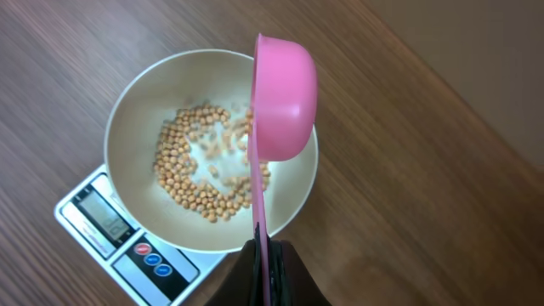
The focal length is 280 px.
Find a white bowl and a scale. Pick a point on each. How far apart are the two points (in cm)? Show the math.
White bowl: pixel (201, 75), depth ≈ 25.5 cm
Scale: pixel (157, 271), depth ≈ 26.5 cm
Gap in the image plane ≈ 19.2 cm
Depth gap = 26.5 - 25.5 = 1.0 cm
Distance = sqrt(gap in the image plane^2 + depth gap^2) = sqrt(19.2^2 + 1.0^2) = 19.2 cm
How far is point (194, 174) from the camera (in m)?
0.27
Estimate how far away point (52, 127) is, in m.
0.29
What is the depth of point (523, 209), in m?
0.39
